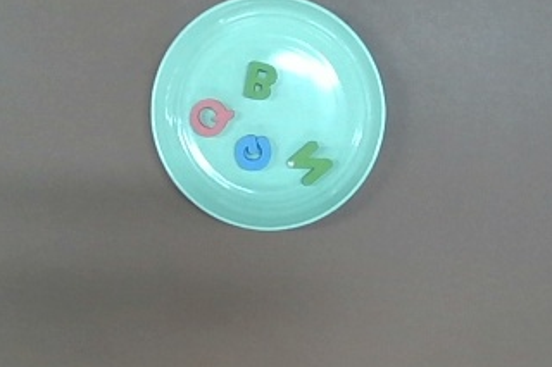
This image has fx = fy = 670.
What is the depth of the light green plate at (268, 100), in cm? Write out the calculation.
True size: about 19.7 cm
Opposite edges: (152, 112), (383, 112)
Apparent size = 383 - 152 = 231 px
Distance = focal length * true size / apparent size = 670 * 19.7 / 231 = 57.1 cm
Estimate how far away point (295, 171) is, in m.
0.590
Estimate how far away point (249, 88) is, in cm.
57.9
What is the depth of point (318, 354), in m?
0.624
